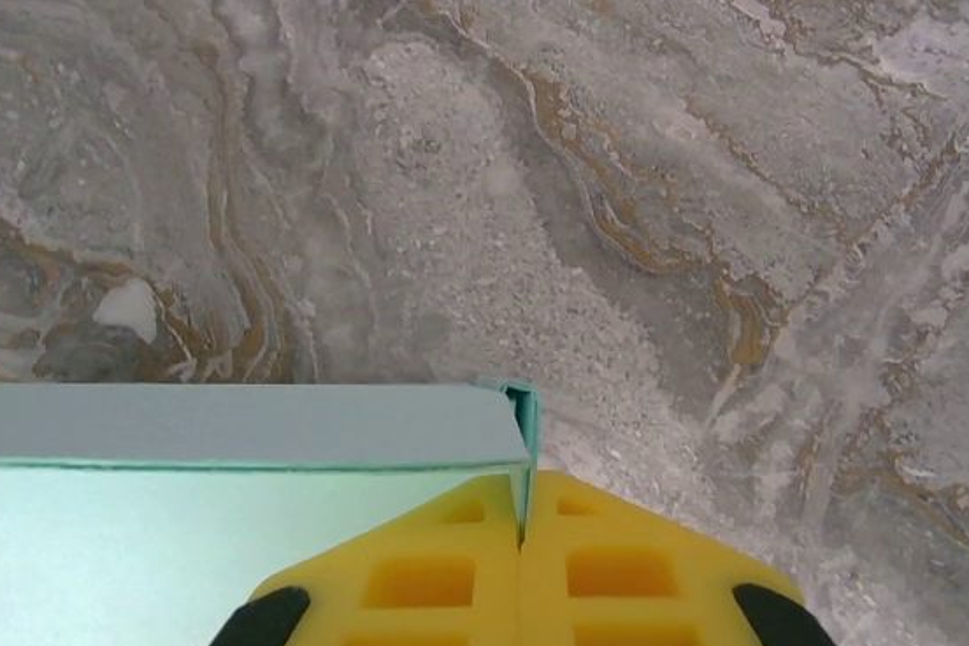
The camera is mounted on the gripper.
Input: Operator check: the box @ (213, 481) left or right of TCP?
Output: left
